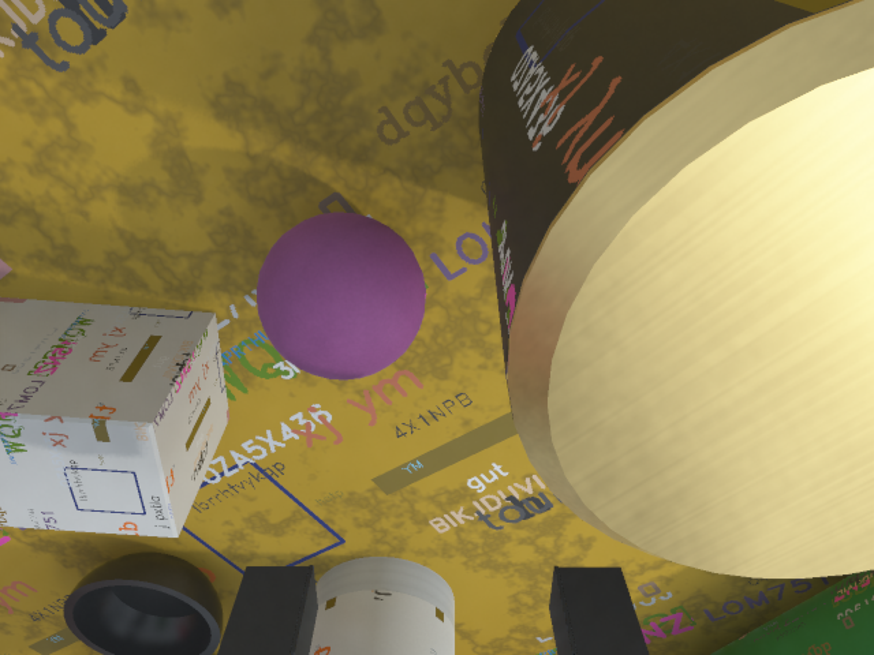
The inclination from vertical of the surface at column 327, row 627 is 0°.
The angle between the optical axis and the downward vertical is 34°.
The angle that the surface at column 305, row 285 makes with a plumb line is 52°.
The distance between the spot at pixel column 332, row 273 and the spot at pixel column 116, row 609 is 215 mm.
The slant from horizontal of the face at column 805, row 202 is 0°.
